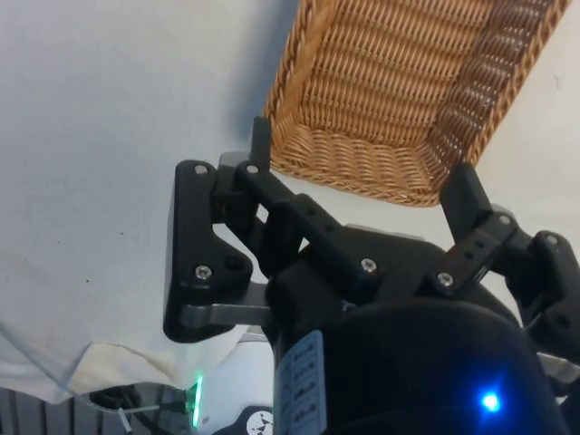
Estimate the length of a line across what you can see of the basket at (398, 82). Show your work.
Real size ≈ 19.8 cm
Edge pixels: (266, 103), (511, 103)
Size in pixels = 511 - 266 = 245 px
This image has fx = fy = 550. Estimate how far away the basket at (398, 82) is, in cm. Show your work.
Depth = focal length · real size / size in pixels = 550 · 19.8 / 245 = 44.4 cm
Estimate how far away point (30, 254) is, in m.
0.620
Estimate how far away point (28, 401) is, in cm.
78.6
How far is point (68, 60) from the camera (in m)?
0.488
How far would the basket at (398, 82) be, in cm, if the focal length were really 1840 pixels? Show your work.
Depth = focal length · real size / size in pixels = 1840 · 19.8 / 245 = 148.7 cm
